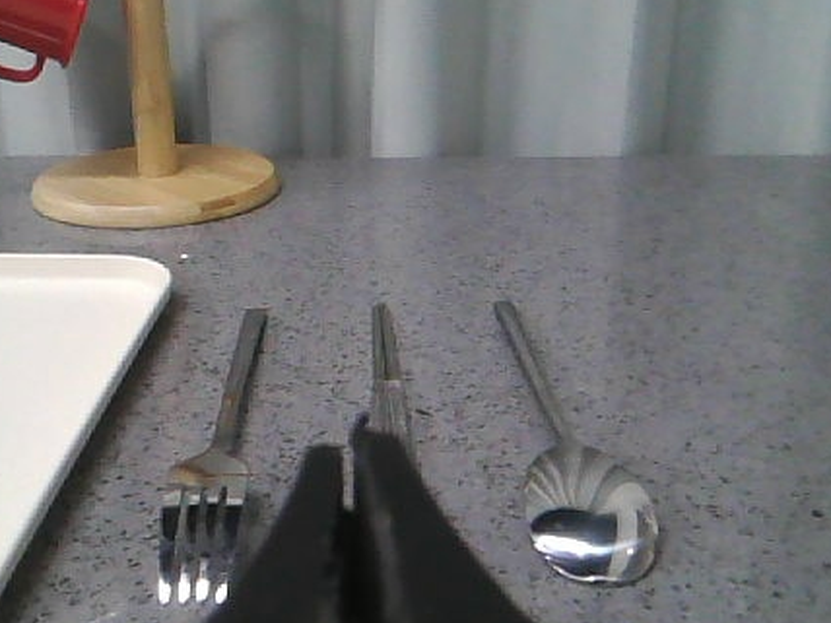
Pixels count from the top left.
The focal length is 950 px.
<question>how far is the silver spoon away from the gripper tips
[1] 34.6cm [2] 17.5cm</question>
<answer>[2] 17.5cm</answer>
<question>Moving forward 40cm along where it's aimed, does the hand stay short of the slim utensil handle at x=505, y=309?
[1] Yes [2] No</question>
<answer>[2] No</answer>
<question>Estimate how far the fork at x=202, y=503 sits to the left or right of the gripper tips.
[1] right by 4.1cm [2] left by 4.1cm</question>
<answer>[2] left by 4.1cm</answer>
<question>In the approach direction, what's the distance between the fingertips and the fork at x=202, y=503?
[1] 12.5cm [2] 8.4cm [3] 5.7cm</question>
<answer>[1] 12.5cm</answer>
<question>gripper has to go right for the slim utensil handle at x=505, y=309?
[1] Yes [2] No</question>
<answer>[1] Yes</answer>
